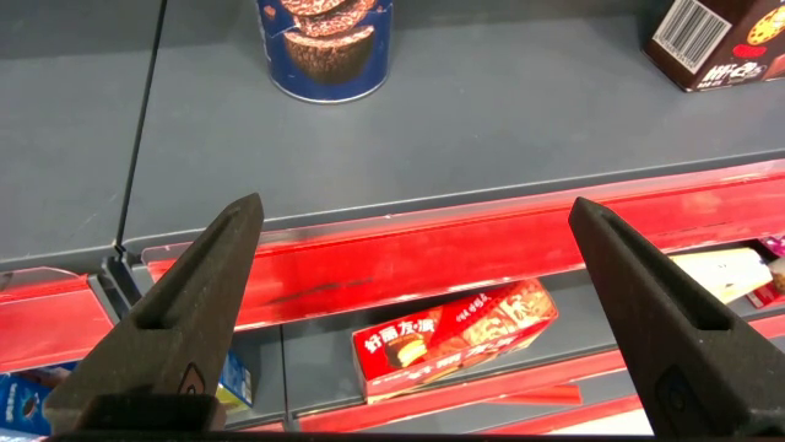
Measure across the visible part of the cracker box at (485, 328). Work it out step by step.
Actual span ≈ 23.0 cm
Endpoints: (359, 368), (555, 306)
Span in the image = sqrt((555 - 359)^2 + (368 - 306)^2) = 206 px
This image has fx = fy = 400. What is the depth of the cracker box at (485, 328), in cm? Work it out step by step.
Distance from the camera = focal length * actual span / span in the image = 400 * 23.0 / 206 = 44.7 cm
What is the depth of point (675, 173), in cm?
19.0
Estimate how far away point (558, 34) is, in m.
0.248
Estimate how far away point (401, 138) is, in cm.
19.6
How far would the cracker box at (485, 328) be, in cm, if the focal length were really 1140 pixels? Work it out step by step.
Distance from the camera = focal length * actual span / span in the image = 1140 * 23.0 / 206 = 127.3 cm
